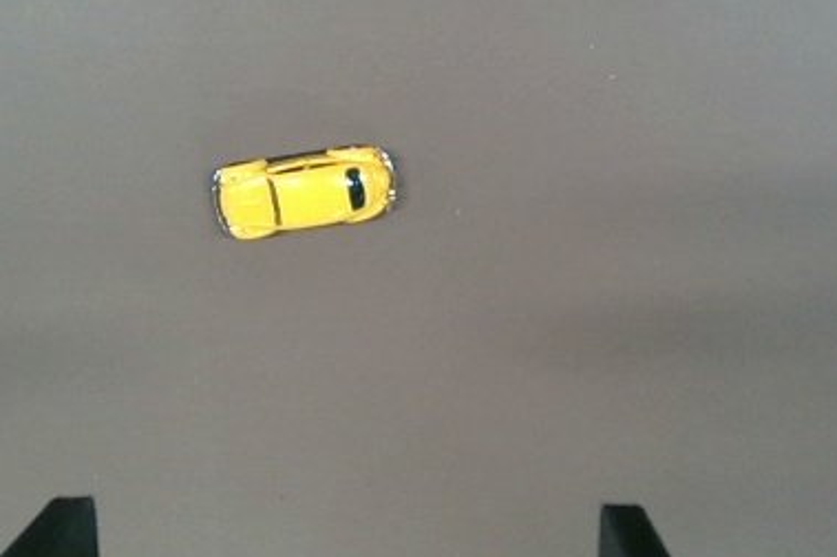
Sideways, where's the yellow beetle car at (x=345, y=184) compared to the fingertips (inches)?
Roughly 1.0 inches to the left.
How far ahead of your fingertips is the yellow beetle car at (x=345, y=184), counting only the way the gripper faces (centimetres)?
About 35.2 centimetres.
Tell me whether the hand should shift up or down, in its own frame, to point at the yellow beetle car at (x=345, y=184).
You'd move up.
